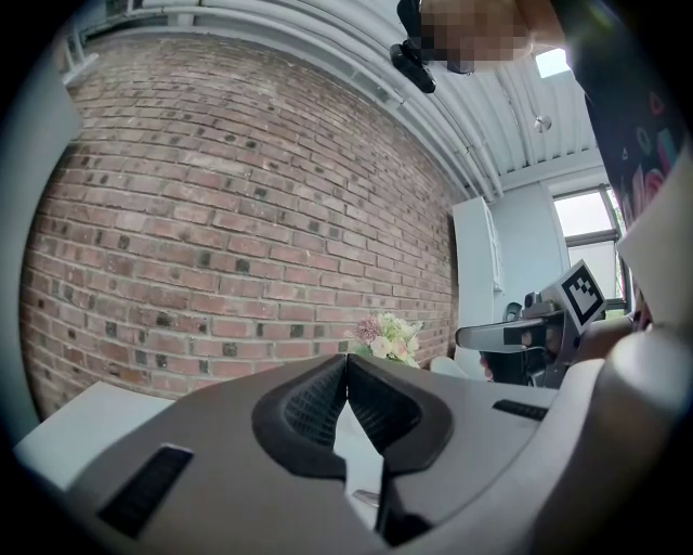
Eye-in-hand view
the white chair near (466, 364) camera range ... 93.3 cm
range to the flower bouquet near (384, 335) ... 32.3 cm
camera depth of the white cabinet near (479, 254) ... 101.0 cm
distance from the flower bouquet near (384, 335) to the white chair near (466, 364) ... 111.3 cm
